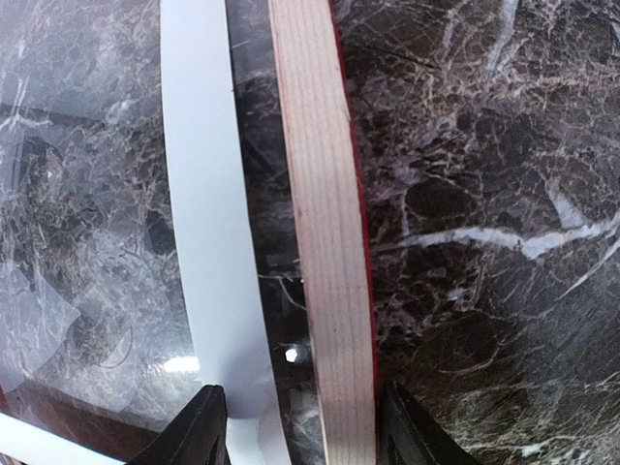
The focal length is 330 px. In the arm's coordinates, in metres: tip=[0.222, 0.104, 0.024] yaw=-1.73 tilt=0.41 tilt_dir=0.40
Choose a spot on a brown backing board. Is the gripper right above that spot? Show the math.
Brown backing board: at (327, 202)
Going straight down, the gripper lands at: (312, 377)
Error right in the image ~ 0.009 m
Error up in the image ~ 0.060 m
Image right, in the arm's axes = (cos(yaw), sin(yaw)) = (cos(-1.73), sin(-1.73)) = (-0.159, -0.987)
Image up, in the arm's axes = (-sin(yaw), cos(yaw)) = (0.987, -0.159)
Move = error right * image right + error up * image up = 0.009 * (-0.159, -0.987) + 0.060 * (0.987, -0.159) = (0.058, -0.018) m
New position = tip + move = (0.222, 0.104) + (0.058, -0.018) = (0.280, 0.086) m
Distance to move = sqrt(0.058**2 + (-0.018)**2) = 0.061 m
Lined up (within 0.02 m)? 0.061 >= 0.02, so no
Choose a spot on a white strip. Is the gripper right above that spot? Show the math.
White strip: at (205, 170)
Going straight down, the gripper lands at: (312, 377)
Error right in the image ~ -0.037 m
Error up in the image ~ 0.072 m
Image right, in the arm's axes = (cos(yaw), sin(yaw)) = (cos(-1.73), sin(-1.73)) = (-0.159, -0.987)
Image up, in the arm's axes = (-sin(yaw), cos(yaw)) = (0.987, -0.159)
Move = error right * image right + error up * image up = -0.037 * (-0.159, -0.987) + 0.072 * (0.987, -0.159) = (0.077, 0.025) m
New position = tip + move = (0.222, 0.104) + (0.077, 0.025) = (0.299, 0.129) m
Distance to move = sqrt(0.077**2 + 0.025**2) = 0.081 m
Lined up (within 0.02 m)? 0.081 >= 0.02, so no
